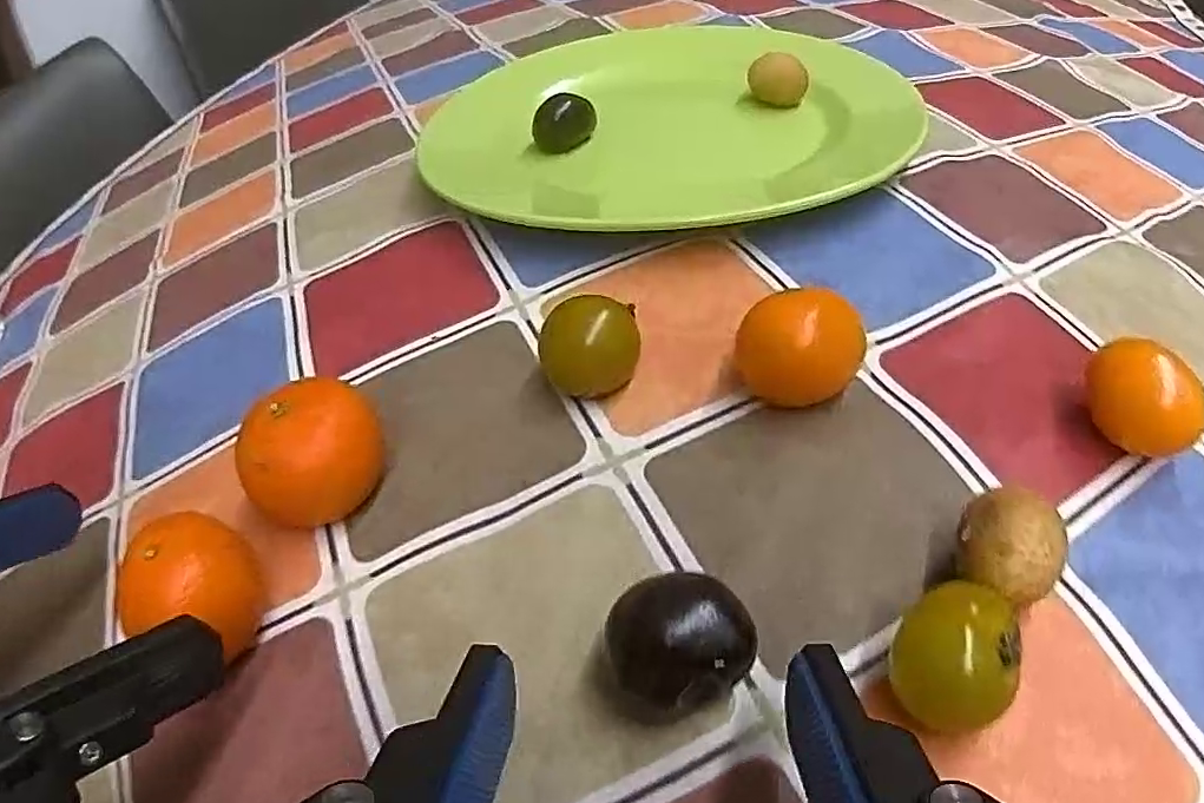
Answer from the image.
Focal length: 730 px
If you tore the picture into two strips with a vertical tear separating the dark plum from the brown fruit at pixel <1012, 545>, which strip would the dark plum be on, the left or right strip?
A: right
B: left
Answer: B
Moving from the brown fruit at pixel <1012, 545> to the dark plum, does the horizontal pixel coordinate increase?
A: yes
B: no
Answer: B
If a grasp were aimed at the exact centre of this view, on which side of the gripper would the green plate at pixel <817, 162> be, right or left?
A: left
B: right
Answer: B
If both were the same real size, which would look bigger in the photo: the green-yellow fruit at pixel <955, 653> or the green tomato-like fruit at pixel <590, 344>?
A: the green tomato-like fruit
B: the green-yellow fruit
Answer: B
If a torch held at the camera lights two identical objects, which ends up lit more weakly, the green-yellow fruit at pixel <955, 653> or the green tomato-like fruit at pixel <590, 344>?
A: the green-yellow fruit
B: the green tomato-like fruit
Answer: B
